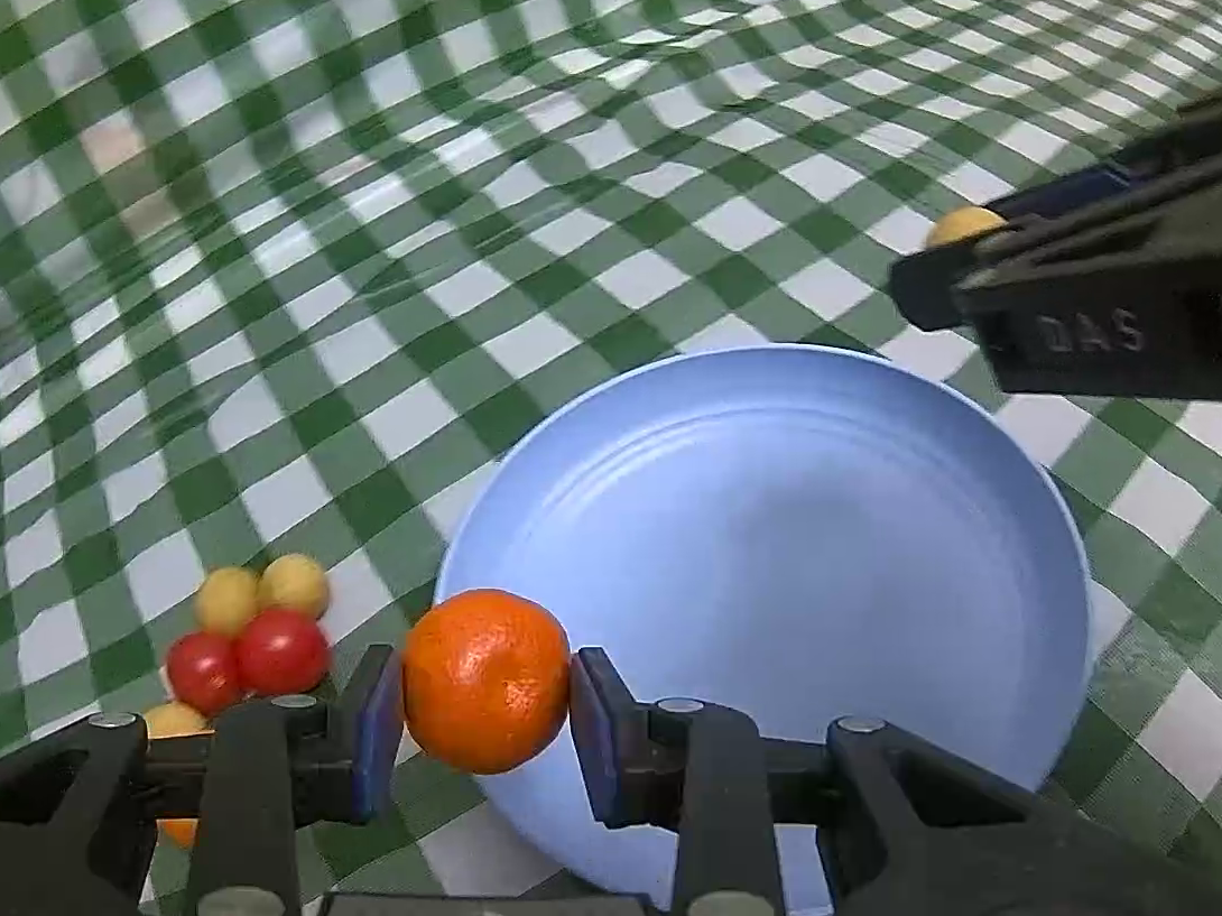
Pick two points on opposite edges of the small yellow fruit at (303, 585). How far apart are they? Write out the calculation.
Actual size ~ 2.6 cm
Edges: (263, 574), (329, 592)
Size in pixels = sqrt((329 - 263)**2 + (592 - 574)**2) = 68 px
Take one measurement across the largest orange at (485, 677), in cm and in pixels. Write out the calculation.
Actual size ~ 3.6 cm
Edges: (485, 589), (485, 774)
Size in pixels = 774 - 589 = 185 px
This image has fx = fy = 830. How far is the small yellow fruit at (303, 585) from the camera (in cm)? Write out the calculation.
Distance = focal length * actual size / size in pixels = 830 * 2.6 / 68 = 31.7 cm
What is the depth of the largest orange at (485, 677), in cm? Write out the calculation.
Distance = focal length * actual size / size in pixels = 830 * 3.6 / 185 = 16.2 cm
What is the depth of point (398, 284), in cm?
42.3
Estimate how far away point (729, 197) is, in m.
0.404
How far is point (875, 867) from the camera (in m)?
0.066
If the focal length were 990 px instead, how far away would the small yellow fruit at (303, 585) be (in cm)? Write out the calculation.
Distance = focal length * actual size / size in pixels = 990 * 2.6 / 68 = 37.9 cm
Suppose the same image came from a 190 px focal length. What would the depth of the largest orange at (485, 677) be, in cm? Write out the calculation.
Distance = focal length * actual size / size in pixels = 190 * 3.6 / 185 = 3.7 cm
